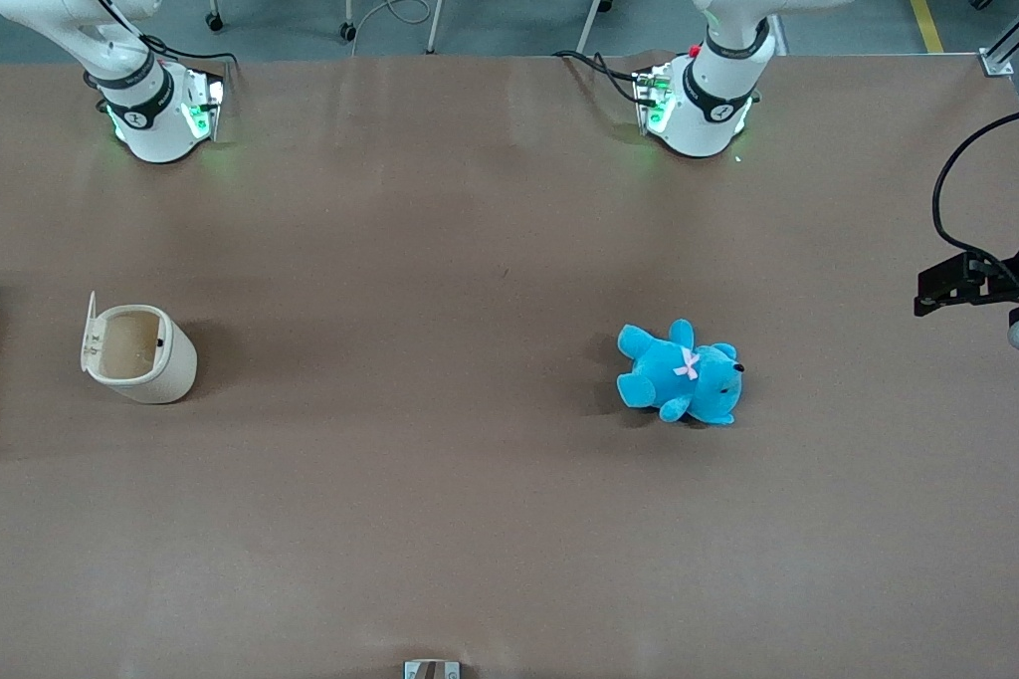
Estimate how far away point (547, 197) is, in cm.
125.2
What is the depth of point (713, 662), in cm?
96.1
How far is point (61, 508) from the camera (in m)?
1.061
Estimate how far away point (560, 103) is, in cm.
132.2
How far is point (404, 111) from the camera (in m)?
1.313
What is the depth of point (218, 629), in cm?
99.3
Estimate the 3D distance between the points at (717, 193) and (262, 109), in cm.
91.2
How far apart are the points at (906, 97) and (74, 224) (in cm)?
166.5
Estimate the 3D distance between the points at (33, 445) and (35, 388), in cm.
10.1
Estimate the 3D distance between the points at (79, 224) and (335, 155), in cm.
50.4
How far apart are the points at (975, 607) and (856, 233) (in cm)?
64.7
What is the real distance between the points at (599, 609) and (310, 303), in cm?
69.5
